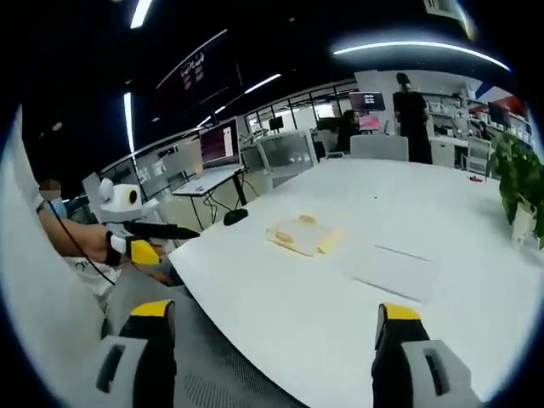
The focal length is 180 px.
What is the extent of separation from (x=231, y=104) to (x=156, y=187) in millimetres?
3586

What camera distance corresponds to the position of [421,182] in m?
0.542

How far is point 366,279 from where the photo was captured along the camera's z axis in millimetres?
287

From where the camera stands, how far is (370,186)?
627mm

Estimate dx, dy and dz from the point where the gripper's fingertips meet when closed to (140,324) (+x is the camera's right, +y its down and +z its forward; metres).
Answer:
(-0.081, 0.002, -0.065)

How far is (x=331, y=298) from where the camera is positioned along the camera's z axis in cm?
27.8

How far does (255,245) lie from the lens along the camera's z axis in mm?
491

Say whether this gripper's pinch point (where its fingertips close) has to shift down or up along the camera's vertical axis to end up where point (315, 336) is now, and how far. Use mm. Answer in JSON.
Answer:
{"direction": "down", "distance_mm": 127}

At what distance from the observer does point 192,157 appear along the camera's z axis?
16.401 ft

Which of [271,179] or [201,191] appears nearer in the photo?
[201,191]

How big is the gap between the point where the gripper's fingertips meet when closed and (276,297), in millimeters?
210

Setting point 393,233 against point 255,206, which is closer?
point 393,233

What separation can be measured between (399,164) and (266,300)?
3.143 ft

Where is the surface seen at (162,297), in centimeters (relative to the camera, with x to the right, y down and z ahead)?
(-22.0, 16.3, 28.1)

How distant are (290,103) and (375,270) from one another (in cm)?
539.7

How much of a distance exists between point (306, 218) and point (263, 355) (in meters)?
0.371

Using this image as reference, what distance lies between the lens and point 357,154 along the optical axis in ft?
3.659

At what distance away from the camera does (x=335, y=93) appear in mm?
3666

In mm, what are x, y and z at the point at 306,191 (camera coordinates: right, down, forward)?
(141, -105, 743)

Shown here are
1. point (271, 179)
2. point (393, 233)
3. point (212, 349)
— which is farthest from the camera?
point (271, 179)

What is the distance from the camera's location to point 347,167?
3.007ft

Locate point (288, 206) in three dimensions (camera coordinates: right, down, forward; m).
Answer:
(0.057, -0.039, 0.658)

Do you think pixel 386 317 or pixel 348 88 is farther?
pixel 348 88

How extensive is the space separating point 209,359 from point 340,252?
1.112ft

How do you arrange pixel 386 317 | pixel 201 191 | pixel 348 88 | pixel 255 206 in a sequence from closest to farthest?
pixel 386 317 < pixel 201 191 < pixel 255 206 < pixel 348 88

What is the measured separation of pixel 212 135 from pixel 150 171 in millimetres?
5065

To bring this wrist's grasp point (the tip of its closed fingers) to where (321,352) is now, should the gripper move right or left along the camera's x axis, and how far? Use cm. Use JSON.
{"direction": "right", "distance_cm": 5.8}
